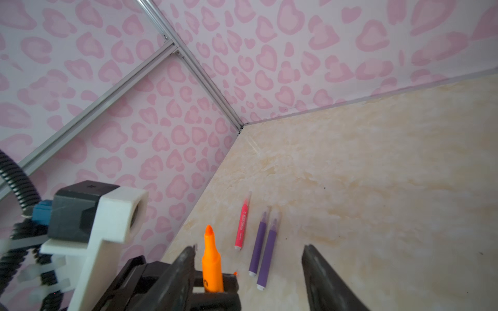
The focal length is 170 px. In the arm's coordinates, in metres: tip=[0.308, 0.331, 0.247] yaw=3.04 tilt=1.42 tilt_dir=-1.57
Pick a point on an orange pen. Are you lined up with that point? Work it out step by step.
Orange pen: pixel (211, 261)
Where the gripper would land if lowered straight down: below the image
Offset right in the image: about -0.049 m
Offset up in the image: about 0.018 m
Image right, in the arm's axes = (cos(yaw), sin(yaw)) = (cos(3.04), sin(3.04)) = (-0.995, 0.101)
Image up, in the arm's axes = (-sin(yaw), cos(yaw)) = (-0.101, -0.995)
Move = offset right * image right + offset up * image up = -0.049 * (-0.995, 0.101) + 0.018 * (-0.101, -0.995) = (0.047, -0.023) m
Target = tip + move = (0.308, 0.331) + (0.047, -0.023) = (0.355, 0.308) m
Length of the move = sqrt(0.047^2 + (-0.023)^2) = 0.052 m
Lined up (within 0.02 m)? 0.052 >= 0.02, so no
